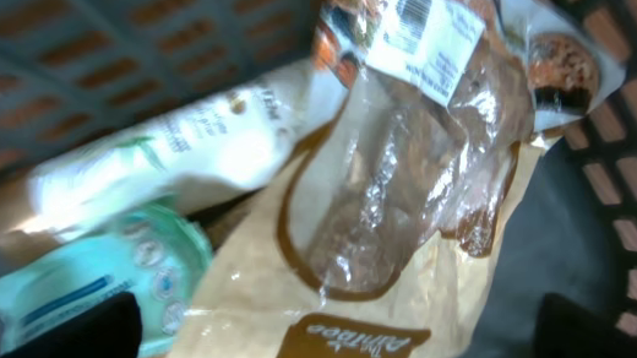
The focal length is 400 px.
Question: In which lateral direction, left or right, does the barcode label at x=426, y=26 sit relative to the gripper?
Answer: I'm going with right.

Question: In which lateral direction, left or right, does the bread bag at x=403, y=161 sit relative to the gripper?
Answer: I'm going with right.

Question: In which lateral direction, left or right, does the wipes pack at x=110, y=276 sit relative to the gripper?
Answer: I'm going with left.

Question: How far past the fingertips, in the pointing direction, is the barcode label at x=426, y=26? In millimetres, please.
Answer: Still 98 mm.

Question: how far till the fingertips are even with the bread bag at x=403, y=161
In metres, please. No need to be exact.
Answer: That'd be 0.09 m.

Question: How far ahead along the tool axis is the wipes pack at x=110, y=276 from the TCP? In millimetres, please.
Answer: Around 74 mm to go.

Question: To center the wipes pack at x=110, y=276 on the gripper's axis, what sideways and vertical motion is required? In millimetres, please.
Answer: Shift 102 mm left and 52 mm down.

